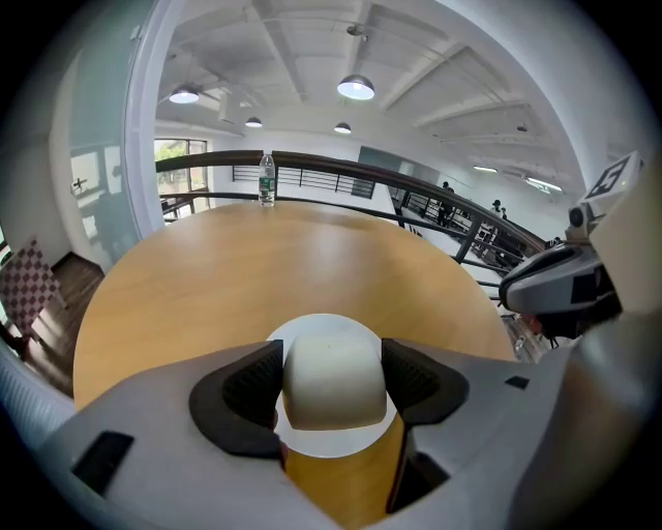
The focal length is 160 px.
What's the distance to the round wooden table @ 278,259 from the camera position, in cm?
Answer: 30.1 centimetres
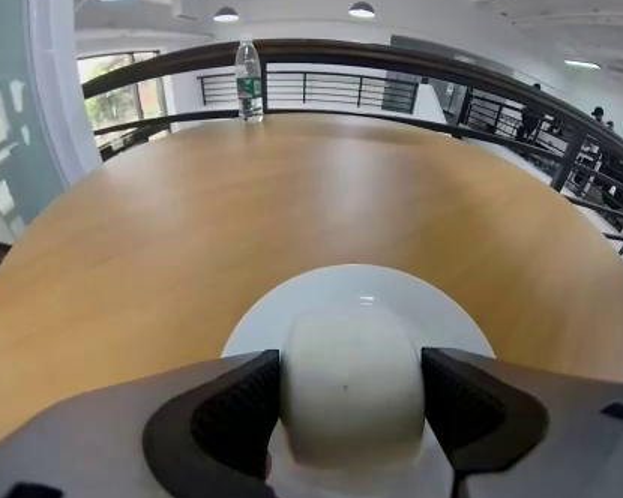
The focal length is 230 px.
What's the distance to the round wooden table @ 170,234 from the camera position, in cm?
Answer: 20.3 centimetres
